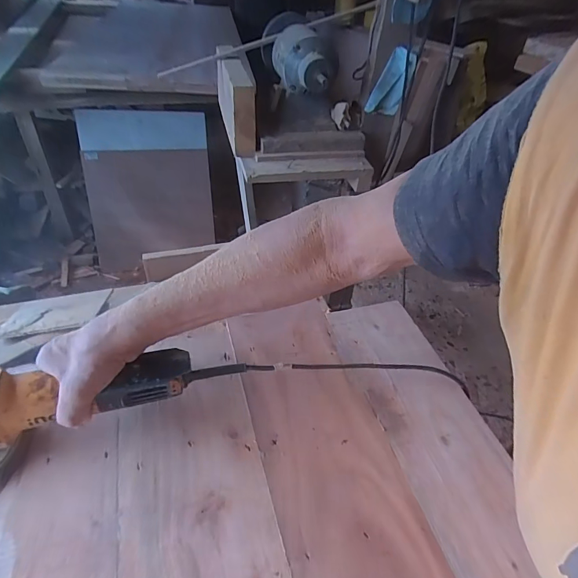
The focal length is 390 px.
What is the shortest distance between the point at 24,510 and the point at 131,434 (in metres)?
0.12

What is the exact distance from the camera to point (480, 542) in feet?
1.33

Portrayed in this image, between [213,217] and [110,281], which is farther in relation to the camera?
[213,217]

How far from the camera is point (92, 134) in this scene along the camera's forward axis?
5.808ft

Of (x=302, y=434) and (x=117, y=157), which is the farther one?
(x=117, y=157)

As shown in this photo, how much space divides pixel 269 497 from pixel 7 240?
1.92 meters

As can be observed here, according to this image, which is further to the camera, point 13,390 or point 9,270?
point 9,270

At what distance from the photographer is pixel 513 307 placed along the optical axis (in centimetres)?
27.0

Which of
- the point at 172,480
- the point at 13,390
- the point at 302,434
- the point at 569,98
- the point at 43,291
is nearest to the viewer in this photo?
the point at 569,98

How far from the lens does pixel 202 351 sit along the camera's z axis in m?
0.55

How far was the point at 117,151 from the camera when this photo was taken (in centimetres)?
185.0

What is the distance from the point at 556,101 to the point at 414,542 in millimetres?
406

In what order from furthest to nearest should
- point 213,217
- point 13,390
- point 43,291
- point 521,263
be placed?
point 213,217 > point 43,291 > point 13,390 > point 521,263

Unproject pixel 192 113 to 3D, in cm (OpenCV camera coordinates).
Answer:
(-47.0, -85.6, 190.3)

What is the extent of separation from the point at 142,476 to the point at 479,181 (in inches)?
16.88

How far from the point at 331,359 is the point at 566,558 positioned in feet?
1.06

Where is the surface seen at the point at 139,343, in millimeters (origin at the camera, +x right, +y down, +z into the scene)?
(-152, 55, 397)

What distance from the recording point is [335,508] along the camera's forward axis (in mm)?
415

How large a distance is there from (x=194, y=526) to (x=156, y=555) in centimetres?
4.1

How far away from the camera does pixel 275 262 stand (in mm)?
367

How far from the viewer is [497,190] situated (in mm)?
229

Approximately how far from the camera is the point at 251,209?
1101mm

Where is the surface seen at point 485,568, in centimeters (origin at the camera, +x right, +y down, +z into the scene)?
(19.5, 27.7, 38.7)
